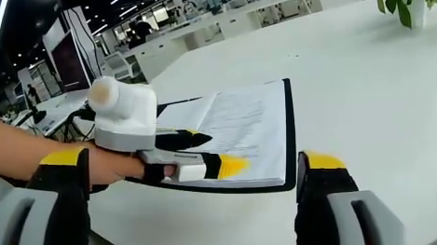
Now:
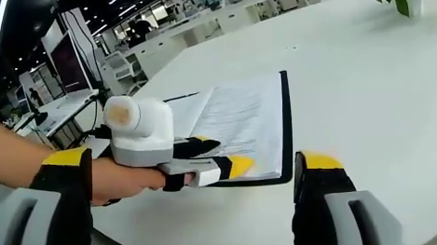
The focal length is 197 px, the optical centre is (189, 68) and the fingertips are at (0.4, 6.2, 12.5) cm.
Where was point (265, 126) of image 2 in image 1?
[269, 132]
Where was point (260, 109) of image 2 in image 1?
[263, 115]
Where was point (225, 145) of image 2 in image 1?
[228, 149]
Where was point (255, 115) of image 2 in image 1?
[259, 122]
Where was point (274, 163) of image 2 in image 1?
[277, 169]
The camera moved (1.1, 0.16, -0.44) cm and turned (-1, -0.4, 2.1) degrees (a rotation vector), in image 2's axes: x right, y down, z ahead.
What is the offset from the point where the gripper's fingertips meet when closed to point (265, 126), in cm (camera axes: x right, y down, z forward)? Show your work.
Match in image 1: (269, 132)
Lens distortion: too large to triangulate
Depth by eye ≈ 30.5 cm
Right of the camera ≈ 12.9 cm
Down from the camera ≈ 9.8 cm
Offset = (right, down, depth) - fingertips = (12.9, 9.8, 30.5) - (0.4, 6.2, 12.5) = (12.5, 3.6, 18.0) cm
Would the fingertips close on that exact spot? no
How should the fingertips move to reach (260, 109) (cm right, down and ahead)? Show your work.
Match in image 1: (263, 115)
Lens distortion: small
Without the rotation = (263, 115) rotated by (1, 0.4, -2.1) degrees = (266, 109)
Shift in x = 266 - 260 = 6 px, too small to triangulate
Depth by eye ≈ 35.5 cm
Right of the camera ≈ 13.6 cm
Down from the camera ≈ 7.9 cm
Offset = (right, down, depth) - fingertips = (13.6, 7.9, 35.5) - (0.4, 6.2, 12.5) = (13.2, 1.7, 23.0) cm
Would the fingertips close on that exact spot? no
